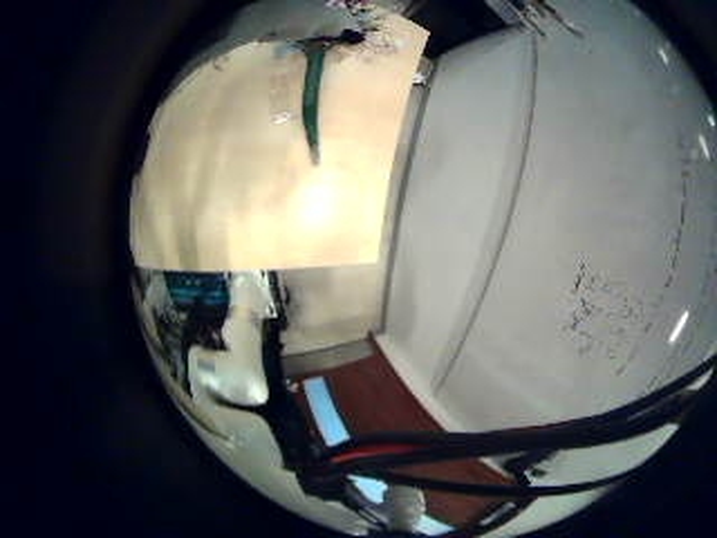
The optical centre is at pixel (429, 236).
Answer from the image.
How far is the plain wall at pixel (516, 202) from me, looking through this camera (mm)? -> approximately 608 millimetres
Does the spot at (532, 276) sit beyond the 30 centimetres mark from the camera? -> yes
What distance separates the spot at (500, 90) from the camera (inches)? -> approximately 24 inches
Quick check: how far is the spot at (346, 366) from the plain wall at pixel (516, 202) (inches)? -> approximately 70 inches
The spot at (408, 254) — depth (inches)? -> approximately 47 inches
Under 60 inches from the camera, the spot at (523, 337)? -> yes
